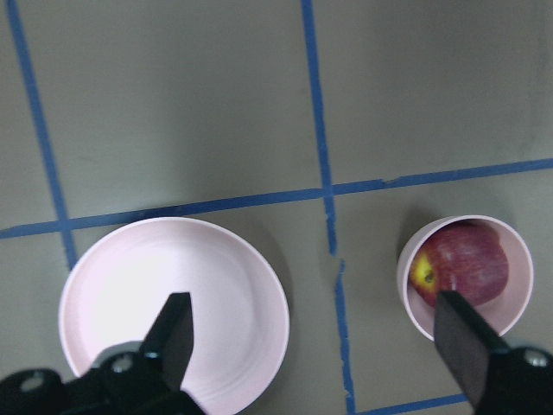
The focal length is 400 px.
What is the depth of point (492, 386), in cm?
8.2
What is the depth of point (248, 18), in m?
0.35
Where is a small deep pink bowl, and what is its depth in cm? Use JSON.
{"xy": [502, 311], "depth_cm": 37.6}
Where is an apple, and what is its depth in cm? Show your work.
Position in the image: (463, 259)
Edge pixels: (411, 264), (507, 262)
Size in the image = sqrt((507 - 411)**2 + (264 - 262)**2) = 96 px
Physical size ~ 8.1 cm
Depth = focal length * physical size / size in the image = 400 * 8.1 / 96 = 33.8 cm
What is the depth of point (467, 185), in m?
0.40
